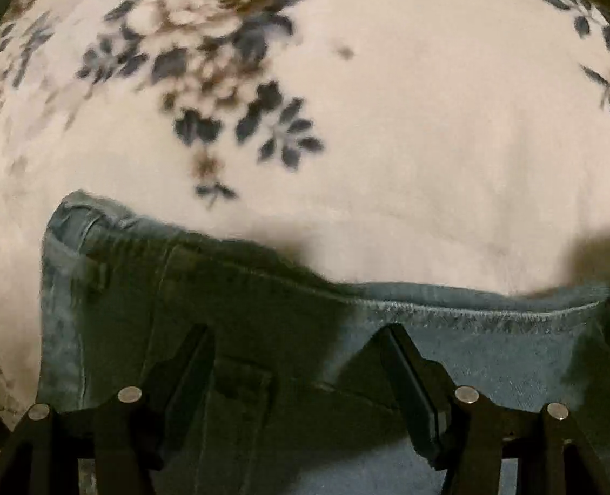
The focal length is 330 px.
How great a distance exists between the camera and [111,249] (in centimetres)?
13.6

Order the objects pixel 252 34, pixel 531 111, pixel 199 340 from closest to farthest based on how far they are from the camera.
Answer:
1. pixel 199 340
2. pixel 531 111
3. pixel 252 34

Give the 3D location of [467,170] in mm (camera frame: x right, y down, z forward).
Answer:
(69, -33, 127)

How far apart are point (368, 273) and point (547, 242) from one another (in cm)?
8.4

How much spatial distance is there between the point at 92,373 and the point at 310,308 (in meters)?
0.118

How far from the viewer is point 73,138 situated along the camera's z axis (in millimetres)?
162

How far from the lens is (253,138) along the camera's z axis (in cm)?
14.3

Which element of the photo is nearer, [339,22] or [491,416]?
[491,416]

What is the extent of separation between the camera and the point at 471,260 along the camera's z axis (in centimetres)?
12.6

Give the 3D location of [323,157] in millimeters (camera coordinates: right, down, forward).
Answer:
(8, -38, 138)

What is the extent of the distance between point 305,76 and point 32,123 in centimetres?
20.4

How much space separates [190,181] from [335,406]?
0.388 feet

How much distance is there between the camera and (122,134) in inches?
6.11

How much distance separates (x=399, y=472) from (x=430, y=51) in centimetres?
19.6

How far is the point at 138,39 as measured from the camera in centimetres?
16.0

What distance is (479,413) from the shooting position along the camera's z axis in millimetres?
66

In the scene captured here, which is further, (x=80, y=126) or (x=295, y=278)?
(x=80, y=126)

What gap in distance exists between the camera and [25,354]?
0.558ft

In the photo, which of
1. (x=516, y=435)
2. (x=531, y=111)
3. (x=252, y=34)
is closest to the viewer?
(x=516, y=435)

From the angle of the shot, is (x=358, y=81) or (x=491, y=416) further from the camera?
(x=358, y=81)

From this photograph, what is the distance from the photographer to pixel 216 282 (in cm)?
13.2

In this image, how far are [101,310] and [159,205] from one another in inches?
2.34

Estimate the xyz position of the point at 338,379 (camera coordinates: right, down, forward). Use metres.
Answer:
(0.013, 0.052, 0.124)
